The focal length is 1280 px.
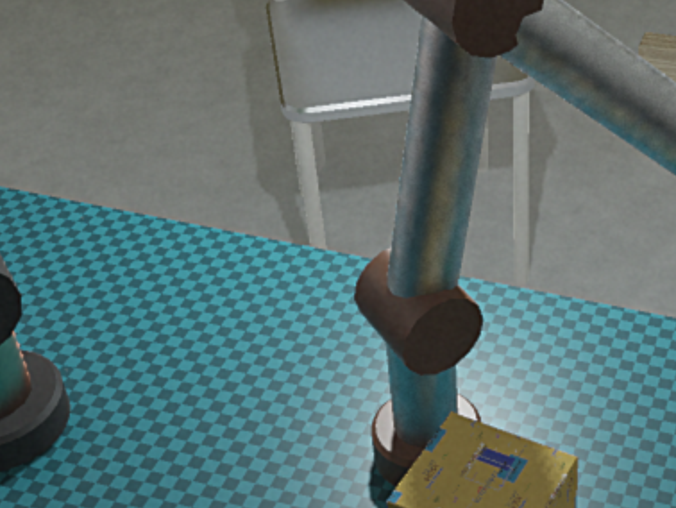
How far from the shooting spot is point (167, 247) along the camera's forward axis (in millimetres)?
1208

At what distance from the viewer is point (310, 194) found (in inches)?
89.47

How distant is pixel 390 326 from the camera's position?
85.8 centimetres

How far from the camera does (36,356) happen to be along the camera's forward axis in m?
1.06

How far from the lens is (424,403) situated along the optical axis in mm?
910

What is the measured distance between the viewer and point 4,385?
0.99m

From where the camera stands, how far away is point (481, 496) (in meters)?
0.68

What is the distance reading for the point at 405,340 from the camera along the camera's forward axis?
0.84m

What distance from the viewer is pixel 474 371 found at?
104.4 cm
